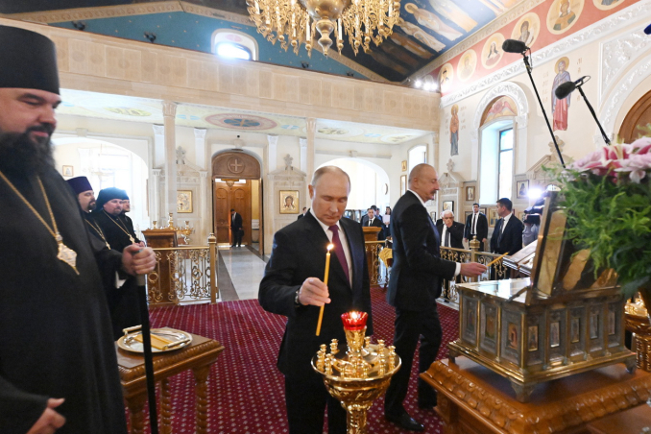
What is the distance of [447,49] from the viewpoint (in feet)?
41.4

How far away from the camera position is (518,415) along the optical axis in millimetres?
1225

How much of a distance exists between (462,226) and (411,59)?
327 inches

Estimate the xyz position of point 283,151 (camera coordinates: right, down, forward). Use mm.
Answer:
(-1529, -2525, 15965)

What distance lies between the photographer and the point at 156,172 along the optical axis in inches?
580

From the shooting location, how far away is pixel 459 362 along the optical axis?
67.1 inches

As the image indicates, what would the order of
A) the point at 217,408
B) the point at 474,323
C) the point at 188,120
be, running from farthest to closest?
the point at 188,120 → the point at 217,408 → the point at 474,323

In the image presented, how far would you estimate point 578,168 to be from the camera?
103 cm

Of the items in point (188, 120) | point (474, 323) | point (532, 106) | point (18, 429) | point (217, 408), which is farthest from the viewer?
point (188, 120)

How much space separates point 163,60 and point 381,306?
28.1 ft

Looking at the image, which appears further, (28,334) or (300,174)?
(300,174)

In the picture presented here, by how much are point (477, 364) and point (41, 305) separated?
1.61 m

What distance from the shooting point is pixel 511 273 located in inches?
212

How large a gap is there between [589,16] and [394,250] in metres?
8.27

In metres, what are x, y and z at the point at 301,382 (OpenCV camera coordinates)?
(-0.11, 0.78, 1.84)

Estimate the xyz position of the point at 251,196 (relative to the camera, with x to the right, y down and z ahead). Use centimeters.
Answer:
(-332, -90, 1900)

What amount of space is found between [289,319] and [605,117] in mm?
8330

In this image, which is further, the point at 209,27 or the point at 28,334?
the point at 209,27

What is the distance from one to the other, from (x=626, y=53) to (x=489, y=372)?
8.36 meters

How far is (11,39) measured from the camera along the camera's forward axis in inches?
50.7

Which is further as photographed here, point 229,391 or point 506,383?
point 229,391

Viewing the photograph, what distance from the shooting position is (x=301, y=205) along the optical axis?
15674mm

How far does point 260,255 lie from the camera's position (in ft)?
49.7
